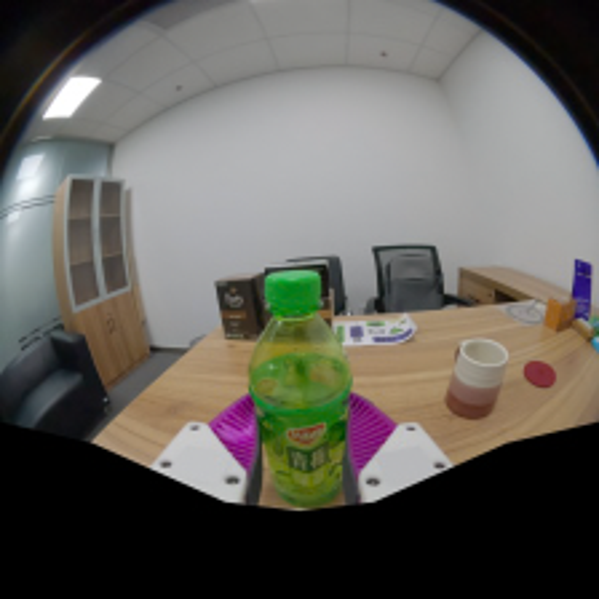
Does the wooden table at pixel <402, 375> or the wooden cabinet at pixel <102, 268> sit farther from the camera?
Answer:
the wooden cabinet
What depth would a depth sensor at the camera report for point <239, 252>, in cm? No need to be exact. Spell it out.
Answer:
one hundred seventy-six centimetres
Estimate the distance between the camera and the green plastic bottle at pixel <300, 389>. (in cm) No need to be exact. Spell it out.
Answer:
nine centimetres
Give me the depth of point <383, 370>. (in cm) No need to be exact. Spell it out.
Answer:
thirty-six centimetres
